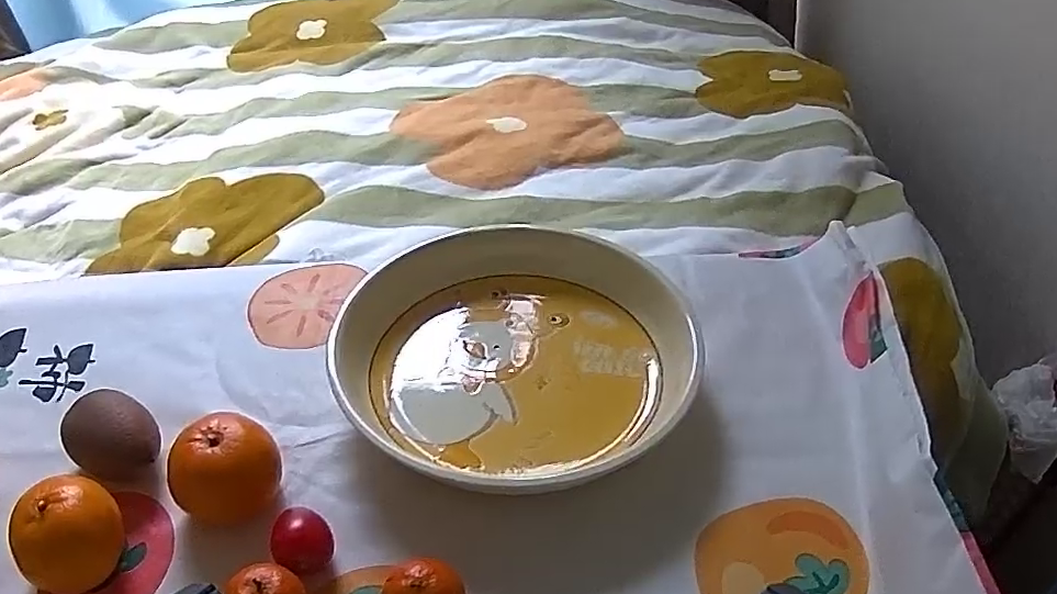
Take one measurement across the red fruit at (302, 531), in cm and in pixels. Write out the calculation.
Real span ≈ 3.2 cm
Edge pixels: (302, 507), (302, 574)
Apparent span = 574 − 507 = 67 px
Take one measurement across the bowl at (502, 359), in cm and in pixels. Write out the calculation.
Real span ≈ 20.1 cm
Edge pixels: (327, 359), (701, 359)
Apparent span = 701 − 327 = 374 px
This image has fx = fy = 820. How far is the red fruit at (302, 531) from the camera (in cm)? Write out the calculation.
Depth = focal length × real span / apparent span = 820 × 3.2 / 67 = 39.2 cm
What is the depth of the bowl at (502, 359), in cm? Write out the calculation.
Depth = focal length × real span / apparent span = 820 × 20.1 / 374 = 44.1 cm
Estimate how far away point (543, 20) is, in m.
1.218
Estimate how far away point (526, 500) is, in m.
0.411
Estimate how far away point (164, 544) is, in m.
0.398
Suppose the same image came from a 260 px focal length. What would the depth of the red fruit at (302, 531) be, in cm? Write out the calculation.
Depth = focal length × real span / apparent span = 260 × 3.2 / 67 = 12.4 cm
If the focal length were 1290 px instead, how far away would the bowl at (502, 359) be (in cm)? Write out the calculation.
Depth = focal length × real span / apparent span = 1290 × 20.1 / 374 = 69.3 cm
